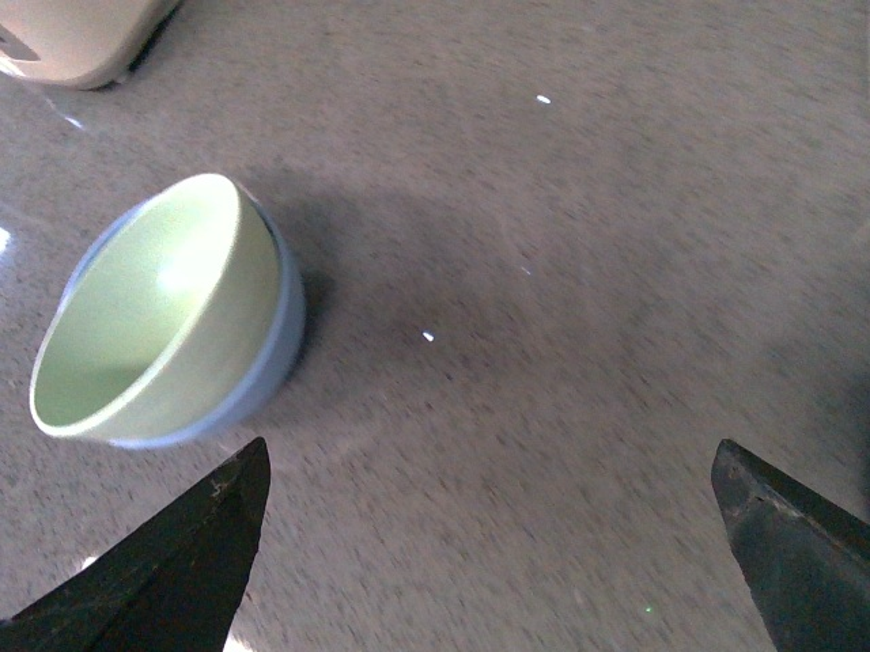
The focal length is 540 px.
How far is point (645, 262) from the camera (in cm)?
26.4
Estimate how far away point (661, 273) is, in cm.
26.0
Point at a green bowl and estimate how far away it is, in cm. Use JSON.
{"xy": [151, 318], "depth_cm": 30.2}
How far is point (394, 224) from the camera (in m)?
0.31
